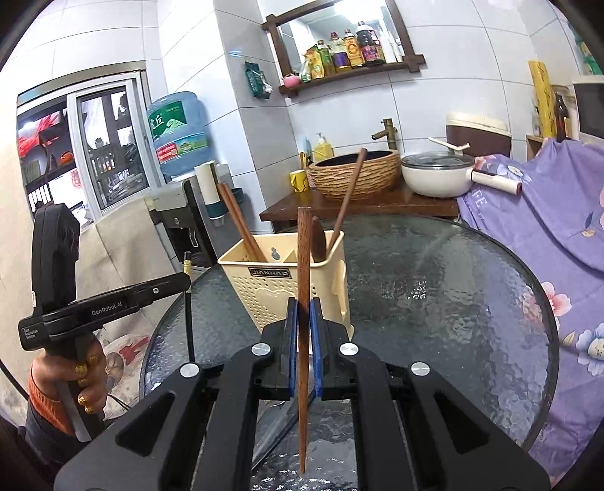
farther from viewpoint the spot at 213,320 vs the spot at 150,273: the spot at 150,273
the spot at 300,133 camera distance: 48.0 inches
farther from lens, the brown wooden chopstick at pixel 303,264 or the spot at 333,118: the spot at 333,118
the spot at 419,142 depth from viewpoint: 37.6 inches
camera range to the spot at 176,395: 2.0 inches
